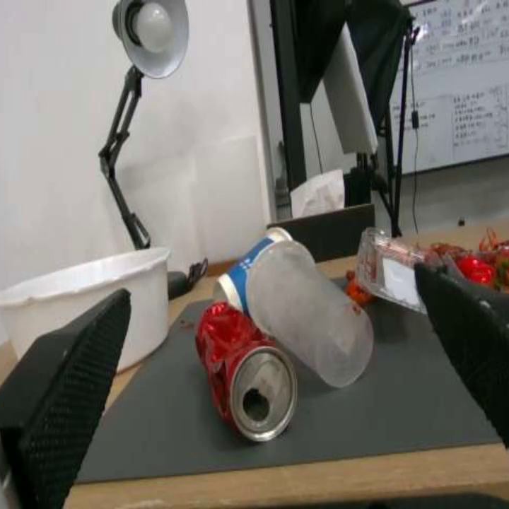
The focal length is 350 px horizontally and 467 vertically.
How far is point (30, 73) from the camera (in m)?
0.86
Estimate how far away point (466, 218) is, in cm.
265.9
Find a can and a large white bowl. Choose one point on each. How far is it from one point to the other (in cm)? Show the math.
Can: at (249, 373), depth ≈ 25.0 cm
Large white bowl: at (40, 305), depth ≈ 36.6 cm
Offset across the image ≈ 22.1 cm
Depth offset = 36.6 - 25.0 = 11.6 cm
Straight-line distance = √(offset across the image² + depth offset²) = √(22.1² + 11.6²) = 25.0 cm
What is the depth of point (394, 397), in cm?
27.0
